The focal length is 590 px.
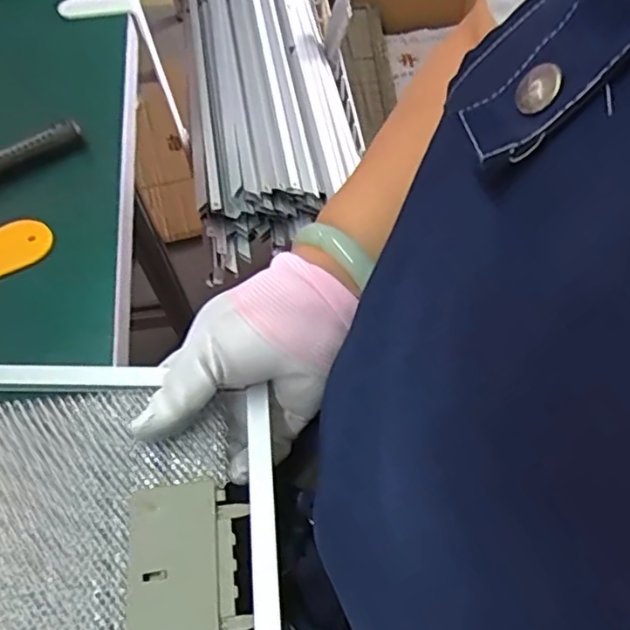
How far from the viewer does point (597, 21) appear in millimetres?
159

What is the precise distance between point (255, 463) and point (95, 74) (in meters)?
0.487

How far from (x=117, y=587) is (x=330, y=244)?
0.651 feet

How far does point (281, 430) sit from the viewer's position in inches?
13.45

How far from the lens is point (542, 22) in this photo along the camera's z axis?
0.197 metres

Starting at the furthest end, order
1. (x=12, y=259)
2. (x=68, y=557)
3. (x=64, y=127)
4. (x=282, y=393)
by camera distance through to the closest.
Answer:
(x=64, y=127) → (x=12, y=259) → (x=282, y=393) → (x=68, y=557)

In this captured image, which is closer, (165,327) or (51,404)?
(51,404)

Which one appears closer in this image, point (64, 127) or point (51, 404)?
point (51, 404)

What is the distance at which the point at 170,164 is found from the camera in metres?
1.475

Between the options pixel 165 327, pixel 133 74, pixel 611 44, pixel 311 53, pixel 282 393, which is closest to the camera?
pixel 611 44

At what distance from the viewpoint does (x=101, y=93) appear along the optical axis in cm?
65.4

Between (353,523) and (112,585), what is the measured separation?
123mm

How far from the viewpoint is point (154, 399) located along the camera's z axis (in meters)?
0.309

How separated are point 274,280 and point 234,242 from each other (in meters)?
0.316

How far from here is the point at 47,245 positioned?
15.87 inches

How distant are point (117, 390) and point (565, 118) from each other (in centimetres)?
26.2

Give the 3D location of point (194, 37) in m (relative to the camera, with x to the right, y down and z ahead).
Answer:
(-0.136, -0.320, 0.759)

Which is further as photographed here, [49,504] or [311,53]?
[311,53]

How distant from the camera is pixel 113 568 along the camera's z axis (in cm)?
28.1

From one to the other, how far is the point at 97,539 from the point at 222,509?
6.0 centimetres

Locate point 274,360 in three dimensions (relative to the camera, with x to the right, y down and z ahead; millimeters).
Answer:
(-19, 25, 308)

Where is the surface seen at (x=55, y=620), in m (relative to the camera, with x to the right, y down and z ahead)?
(-0.116, 0.139, 0.270)

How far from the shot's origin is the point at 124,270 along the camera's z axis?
395 millimetres
